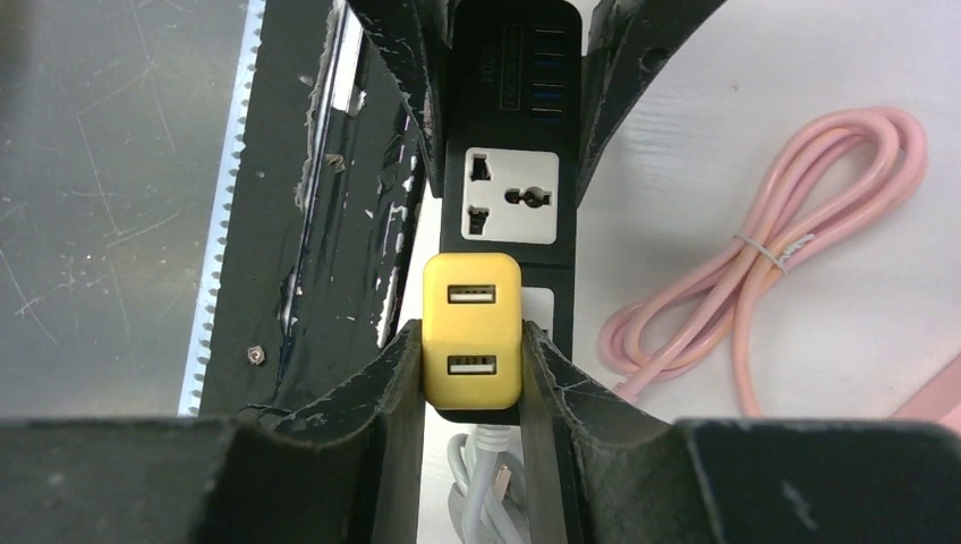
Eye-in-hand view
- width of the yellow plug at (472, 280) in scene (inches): 1.0
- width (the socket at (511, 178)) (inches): 1.3
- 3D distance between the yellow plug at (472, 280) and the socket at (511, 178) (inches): 2.4
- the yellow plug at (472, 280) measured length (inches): 1.6
